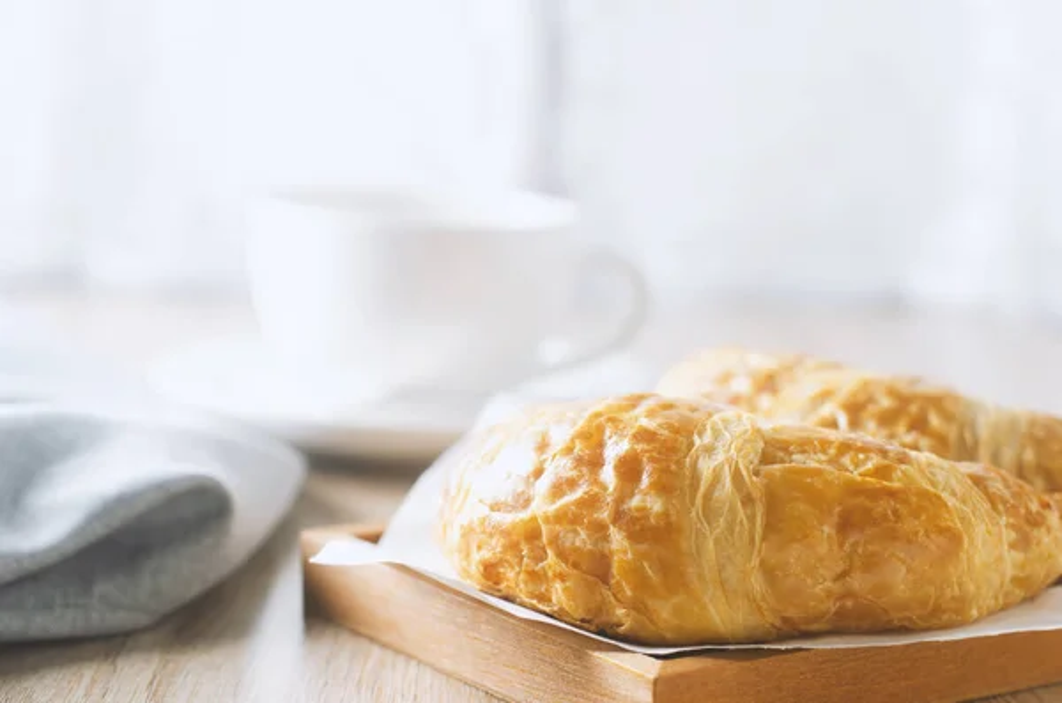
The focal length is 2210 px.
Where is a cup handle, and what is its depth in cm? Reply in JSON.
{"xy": [616, 332], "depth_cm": 66.4}
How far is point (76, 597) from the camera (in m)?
0.496
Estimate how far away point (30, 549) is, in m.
0.494
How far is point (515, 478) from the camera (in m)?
0.472
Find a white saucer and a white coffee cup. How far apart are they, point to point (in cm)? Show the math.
White saucer: at (338, 406), depth ≈ 61.7 cm
White coffee cup: at (434, 285), depth ≈ 61.6 cm
Difference across the image ≈ 4.3 cm
Depth difference = 61.7 − 61.6 = 0.1 cm
Straight-line distance = √(difference across the image² + depth difference²) = √(4.3² + 0.1²) = 4.3 cm
